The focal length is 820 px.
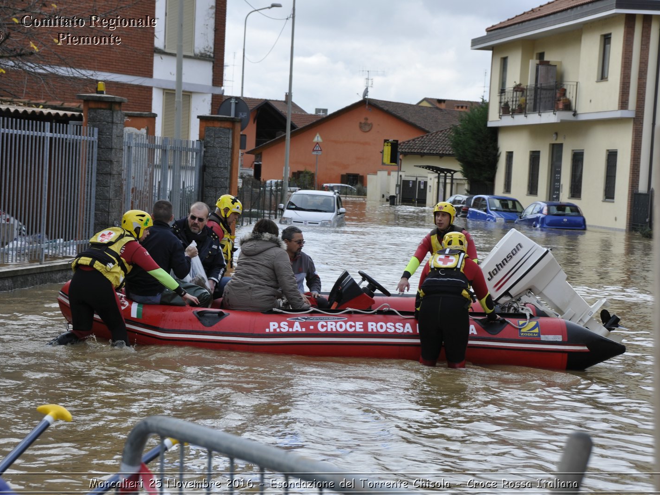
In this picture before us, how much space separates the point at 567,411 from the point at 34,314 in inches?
260

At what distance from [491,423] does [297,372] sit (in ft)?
6.94

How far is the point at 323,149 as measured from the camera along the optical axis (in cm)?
6575

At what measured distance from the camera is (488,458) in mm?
5596

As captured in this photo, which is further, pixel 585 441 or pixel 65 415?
pixel 65 415

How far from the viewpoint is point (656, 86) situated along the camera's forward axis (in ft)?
103

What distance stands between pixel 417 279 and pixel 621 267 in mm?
6241

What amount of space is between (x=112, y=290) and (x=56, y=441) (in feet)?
8.86

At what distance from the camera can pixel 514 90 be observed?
39270mm

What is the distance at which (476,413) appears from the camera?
675 centimetres

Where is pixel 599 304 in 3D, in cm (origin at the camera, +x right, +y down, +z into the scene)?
(293, 62, 892)

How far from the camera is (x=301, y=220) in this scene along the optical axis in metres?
24.6

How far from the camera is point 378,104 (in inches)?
2706

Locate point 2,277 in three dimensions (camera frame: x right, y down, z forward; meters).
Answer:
(-4.62, 0.43, 11.61)

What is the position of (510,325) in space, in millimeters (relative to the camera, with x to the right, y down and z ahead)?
(1905, 825, 8647)

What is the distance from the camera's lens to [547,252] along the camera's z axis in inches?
347

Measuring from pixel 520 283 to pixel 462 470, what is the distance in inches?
154

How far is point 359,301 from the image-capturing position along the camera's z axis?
29.9ft

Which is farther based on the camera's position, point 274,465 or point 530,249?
point 530,249

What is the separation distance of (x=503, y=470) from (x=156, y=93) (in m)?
25.3

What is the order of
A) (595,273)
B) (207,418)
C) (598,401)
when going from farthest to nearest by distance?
1. (595,273)
2. (598,401)
3. (207,418)

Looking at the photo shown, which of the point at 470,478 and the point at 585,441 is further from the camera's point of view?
the point at 470,478

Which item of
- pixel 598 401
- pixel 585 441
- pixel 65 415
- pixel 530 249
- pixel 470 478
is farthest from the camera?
pixel 530 249
